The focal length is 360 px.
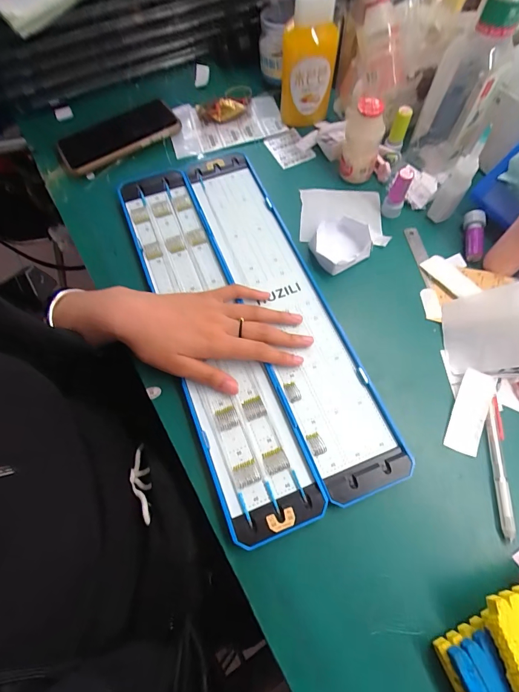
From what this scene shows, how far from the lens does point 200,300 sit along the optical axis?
37.9cm

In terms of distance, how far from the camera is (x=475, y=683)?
0.837ft

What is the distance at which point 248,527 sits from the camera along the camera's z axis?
0.311 metres

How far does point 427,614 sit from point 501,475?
0.136 m

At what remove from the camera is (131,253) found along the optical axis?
1.417ft

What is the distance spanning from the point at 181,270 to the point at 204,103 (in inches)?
10.84

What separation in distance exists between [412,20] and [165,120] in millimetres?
331

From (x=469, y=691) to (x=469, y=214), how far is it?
45.7 centimetres

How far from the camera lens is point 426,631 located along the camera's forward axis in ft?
0.946

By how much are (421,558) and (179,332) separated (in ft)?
0.975

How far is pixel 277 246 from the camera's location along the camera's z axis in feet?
1.423

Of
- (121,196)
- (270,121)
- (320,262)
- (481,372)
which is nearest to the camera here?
(481,372)

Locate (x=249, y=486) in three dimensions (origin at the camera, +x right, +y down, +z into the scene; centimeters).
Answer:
(-0.9, 12.8, 32.7)

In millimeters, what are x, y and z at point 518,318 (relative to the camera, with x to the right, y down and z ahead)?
(245, -26, 340)

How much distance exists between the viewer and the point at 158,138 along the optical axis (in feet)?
1.601

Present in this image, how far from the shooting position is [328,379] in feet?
1.214

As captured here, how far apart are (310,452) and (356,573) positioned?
0.106m

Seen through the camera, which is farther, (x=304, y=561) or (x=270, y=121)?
(x=270, y=121)

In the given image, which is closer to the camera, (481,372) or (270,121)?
(481,372)

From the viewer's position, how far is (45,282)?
345mm

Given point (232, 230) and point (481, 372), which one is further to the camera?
point (232, 230)

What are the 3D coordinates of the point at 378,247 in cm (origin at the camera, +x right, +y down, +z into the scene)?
(14.6, -12.1, 43.9)

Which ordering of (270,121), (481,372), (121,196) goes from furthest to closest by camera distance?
(270,121), (121,196), (481,372)
